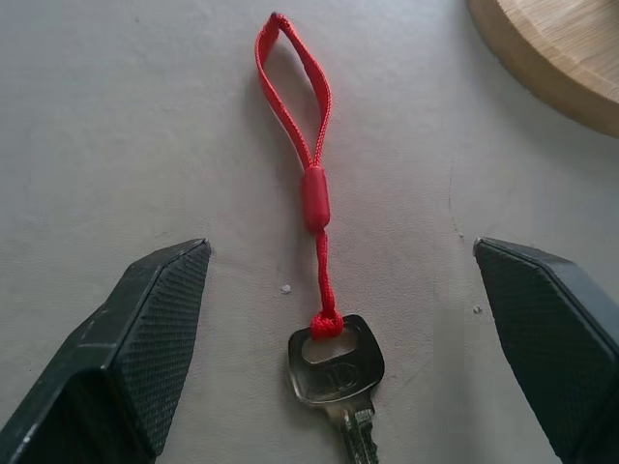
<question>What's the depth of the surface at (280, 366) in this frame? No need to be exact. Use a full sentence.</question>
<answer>The distance from the camera to the surface at (280, 366) is 10 centimeters.</answer>
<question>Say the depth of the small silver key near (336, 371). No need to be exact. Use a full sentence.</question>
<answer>From the lens, the small silver key near (336, 371) is about 10 centimeters away.</answer>
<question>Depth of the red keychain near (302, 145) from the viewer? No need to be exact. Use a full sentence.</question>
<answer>Relative to the camera, the red keychain near (302, 145) sits at a depth of 11 centimeters.</answer>
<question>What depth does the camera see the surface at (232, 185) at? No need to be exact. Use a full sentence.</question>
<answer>In this image, the depth of the surface at (232, 185) is roughly 11 centimeters.</answer>
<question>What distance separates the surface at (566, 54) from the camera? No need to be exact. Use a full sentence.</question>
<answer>From where the picture was taken, the surface at (566, 54) is about 13 centimeters away.</answer>
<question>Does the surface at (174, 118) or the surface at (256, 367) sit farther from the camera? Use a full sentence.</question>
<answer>When the surface at (174, 118) and the surface at (256, 367) are compared by camera distance, the farther is the surface at (174, 118).</answer>
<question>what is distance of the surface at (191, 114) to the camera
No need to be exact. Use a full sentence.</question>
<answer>Measured from the camera, the surface at (191, 114) is 12 centimeters away.</answer>
